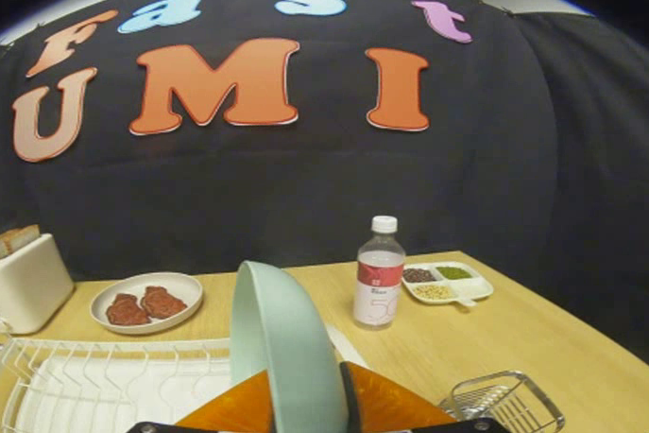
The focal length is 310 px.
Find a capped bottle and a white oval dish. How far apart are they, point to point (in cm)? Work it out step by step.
Capped bottle: at (379, 274), depth ≈ 38.1 cm
White oval dish: at (147, 301), depth ≈ 44.1 cm
Difference in the image plane ≈ 34.4 cm
Depth difference = 44.1 - 38.1 = 6.0 cm
Distance = sqrt(difference in the image plane^2 + depth difference^2) = sqrt(34.4^2 + 6.0^2) = 34.9 cm
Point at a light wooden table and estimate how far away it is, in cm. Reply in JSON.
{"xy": [542, 352], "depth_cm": 31.1}
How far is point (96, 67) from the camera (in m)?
0.426
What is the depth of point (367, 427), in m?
0.079
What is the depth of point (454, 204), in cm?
67.8
